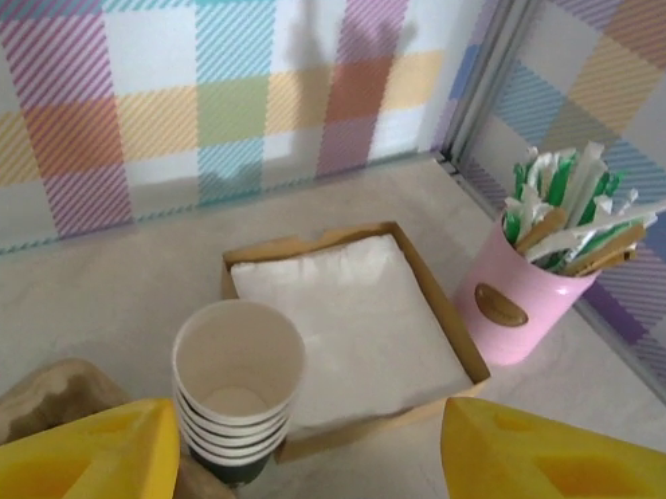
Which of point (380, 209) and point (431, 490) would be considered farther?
point (380, 209)

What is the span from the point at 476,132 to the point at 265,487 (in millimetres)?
606

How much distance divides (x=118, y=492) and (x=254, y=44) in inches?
21.97

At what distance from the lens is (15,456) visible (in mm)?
69

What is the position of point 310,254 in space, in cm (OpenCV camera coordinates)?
(-2.6, 0.5, 60.2)

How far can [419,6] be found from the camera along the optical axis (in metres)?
0.636

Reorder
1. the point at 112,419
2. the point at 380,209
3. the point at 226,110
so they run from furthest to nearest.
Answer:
the point at 380,209 > the point at 226,110 > the point at 112,419

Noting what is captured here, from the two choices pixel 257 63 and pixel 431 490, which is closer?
pixel 431 490

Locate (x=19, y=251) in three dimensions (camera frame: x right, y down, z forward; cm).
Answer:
(-36.5, 0.3, 59.2)

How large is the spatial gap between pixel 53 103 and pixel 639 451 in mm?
552

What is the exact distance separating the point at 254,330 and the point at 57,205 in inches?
13.29

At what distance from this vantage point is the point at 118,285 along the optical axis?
1.870ft

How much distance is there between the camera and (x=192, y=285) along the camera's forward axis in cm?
58.8

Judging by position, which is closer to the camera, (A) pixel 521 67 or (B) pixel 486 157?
(A) pixel 521 67

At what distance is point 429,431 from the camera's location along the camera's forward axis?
0.526 meters

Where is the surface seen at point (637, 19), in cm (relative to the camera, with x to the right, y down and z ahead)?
(33.9, -25.7, 59.1)

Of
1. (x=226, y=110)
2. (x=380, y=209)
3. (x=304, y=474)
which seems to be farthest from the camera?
(x=380, y=209)

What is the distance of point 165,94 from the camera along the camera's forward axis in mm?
549

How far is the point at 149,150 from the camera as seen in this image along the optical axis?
23.24 inches

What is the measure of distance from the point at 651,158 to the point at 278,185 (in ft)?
1.514

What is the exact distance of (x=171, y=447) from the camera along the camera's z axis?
9.0 centimetres

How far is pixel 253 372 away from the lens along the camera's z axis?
424mm

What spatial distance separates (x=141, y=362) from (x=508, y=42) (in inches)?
24.17
